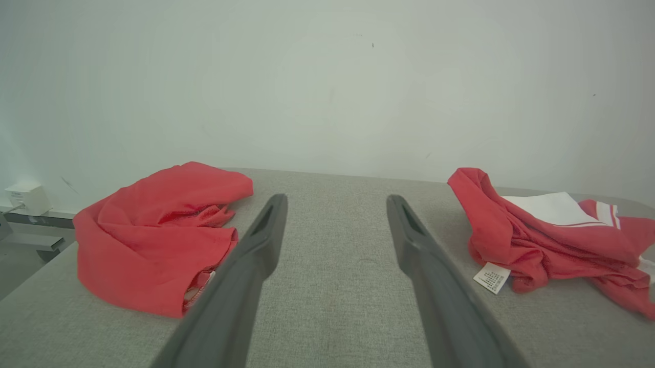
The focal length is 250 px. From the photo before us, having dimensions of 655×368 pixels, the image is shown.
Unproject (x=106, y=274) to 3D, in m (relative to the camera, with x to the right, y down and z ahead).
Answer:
(-0.198, 0.088, 0.216)

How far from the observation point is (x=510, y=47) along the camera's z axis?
0.544 metres

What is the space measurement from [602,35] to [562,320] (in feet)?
2.247

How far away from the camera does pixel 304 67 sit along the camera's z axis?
56.4cm

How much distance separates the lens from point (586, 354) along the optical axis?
0.195 m

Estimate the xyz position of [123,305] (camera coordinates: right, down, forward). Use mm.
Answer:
(-174, 111, 206)

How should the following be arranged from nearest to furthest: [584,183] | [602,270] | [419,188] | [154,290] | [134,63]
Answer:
[154,290] < [602,270] < [419,188] < [134,63] < [584,183]

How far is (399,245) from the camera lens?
0.281 feet

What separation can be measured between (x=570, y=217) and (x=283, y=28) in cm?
58.8

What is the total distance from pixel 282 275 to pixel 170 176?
0.791 ft

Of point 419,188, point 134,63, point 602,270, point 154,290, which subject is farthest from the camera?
point 134,63

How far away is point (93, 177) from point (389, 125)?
81.9cm

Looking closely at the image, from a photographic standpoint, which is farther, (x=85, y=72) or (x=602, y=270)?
(x=85, y=72)

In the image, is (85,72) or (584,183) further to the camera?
(584,183)

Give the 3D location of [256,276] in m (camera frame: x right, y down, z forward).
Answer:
(-0.022, 0.031, 0.077)

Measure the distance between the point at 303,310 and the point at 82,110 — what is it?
0.765 m

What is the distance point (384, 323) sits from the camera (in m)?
0.211

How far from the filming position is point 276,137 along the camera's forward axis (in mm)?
629

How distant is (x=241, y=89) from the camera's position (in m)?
0.584

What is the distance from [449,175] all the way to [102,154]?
929 mm

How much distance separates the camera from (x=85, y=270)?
22.8cm

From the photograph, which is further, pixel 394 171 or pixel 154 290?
pixel 394 171

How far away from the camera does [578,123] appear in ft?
2.002
